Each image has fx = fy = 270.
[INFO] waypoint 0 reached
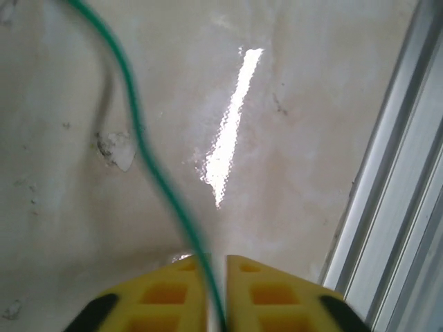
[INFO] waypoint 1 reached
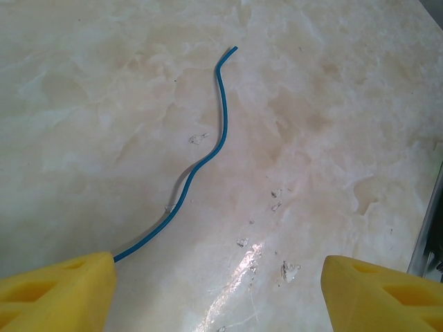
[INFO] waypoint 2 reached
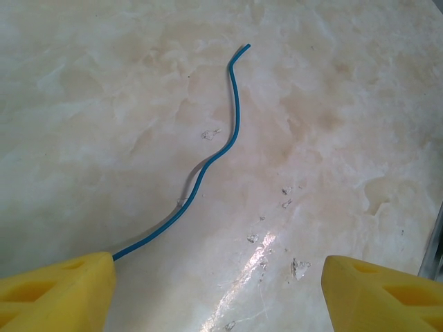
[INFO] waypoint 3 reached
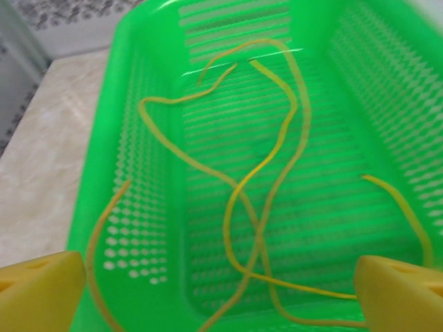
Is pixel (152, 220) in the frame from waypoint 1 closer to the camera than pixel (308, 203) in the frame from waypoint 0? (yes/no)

no

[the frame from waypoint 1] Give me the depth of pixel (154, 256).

about 16.0 cm

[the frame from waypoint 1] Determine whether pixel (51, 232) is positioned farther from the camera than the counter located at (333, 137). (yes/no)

no

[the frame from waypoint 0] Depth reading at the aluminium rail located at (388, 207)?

about 13.1 cm

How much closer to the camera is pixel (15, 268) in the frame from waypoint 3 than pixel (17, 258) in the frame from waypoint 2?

5.6 cm

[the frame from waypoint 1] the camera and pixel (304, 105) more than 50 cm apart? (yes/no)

no

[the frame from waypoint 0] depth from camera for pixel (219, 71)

about 9.4 cm

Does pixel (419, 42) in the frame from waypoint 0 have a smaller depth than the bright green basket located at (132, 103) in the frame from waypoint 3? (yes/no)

yes

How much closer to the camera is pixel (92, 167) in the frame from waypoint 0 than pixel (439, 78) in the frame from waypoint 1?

27.5 cm

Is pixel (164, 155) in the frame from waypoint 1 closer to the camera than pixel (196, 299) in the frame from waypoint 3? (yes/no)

yes

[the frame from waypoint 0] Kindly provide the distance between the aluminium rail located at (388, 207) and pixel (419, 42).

about 7.6 cm

